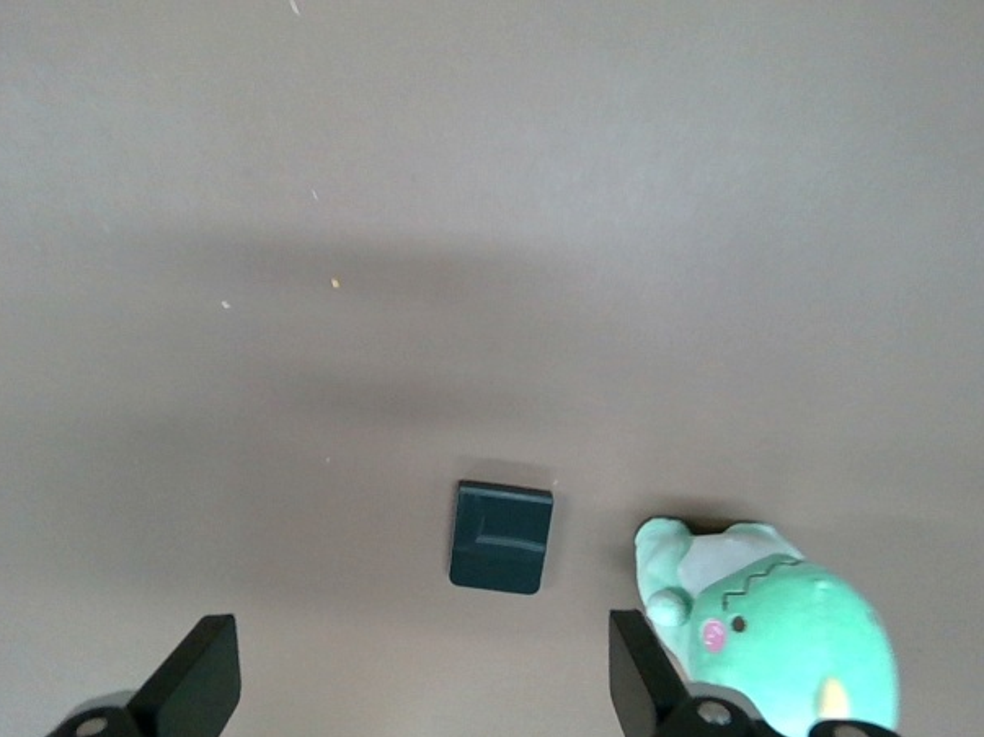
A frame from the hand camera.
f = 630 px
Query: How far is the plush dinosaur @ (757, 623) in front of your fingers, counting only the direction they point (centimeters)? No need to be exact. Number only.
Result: 15
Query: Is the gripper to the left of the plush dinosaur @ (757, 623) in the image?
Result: yes
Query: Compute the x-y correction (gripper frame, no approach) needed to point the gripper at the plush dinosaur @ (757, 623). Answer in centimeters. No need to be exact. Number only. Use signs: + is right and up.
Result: 16, -7
